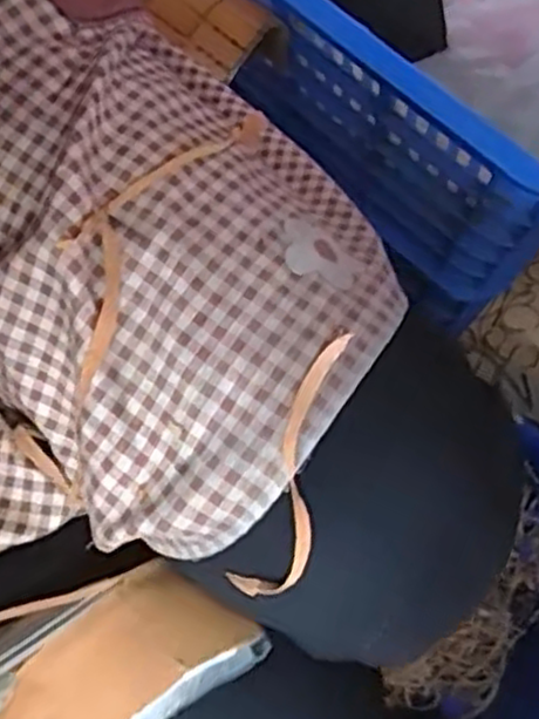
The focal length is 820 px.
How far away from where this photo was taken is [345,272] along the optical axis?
12.60 inches

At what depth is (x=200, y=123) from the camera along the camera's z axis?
0.354 metres

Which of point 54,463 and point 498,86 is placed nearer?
point 54,463

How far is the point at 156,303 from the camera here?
0.998ft

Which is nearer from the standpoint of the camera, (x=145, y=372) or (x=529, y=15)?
(x=145, y=372)

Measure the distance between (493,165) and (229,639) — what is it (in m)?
0.304

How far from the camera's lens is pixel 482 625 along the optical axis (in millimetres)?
770

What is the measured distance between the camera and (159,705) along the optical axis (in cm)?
31.7

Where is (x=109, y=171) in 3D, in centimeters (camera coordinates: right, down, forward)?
(-6.4, -7.5, 32.4)

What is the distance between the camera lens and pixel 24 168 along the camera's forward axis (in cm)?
33.0

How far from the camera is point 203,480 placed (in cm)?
29.3

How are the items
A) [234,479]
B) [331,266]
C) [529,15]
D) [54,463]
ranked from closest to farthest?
[234,479] → [331,266] → [54,463] → [529,15]

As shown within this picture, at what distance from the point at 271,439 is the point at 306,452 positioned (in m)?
0.013

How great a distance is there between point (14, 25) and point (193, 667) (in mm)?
272

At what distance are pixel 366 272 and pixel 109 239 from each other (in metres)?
0.101

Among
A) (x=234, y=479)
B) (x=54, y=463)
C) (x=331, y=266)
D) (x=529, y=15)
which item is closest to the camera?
(x=234, y=479)

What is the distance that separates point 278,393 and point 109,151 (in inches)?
4.88

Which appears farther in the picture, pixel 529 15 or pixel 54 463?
pixel 529 15

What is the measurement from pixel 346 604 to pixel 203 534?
0.055 m

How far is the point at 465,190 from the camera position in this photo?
0.557m

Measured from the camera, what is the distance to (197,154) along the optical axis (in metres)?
0.334

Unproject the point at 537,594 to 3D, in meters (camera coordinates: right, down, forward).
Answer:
(0.304, 0.262, 0.948)

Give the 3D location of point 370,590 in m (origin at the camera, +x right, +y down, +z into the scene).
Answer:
(0.035, 0.077, 0.288)
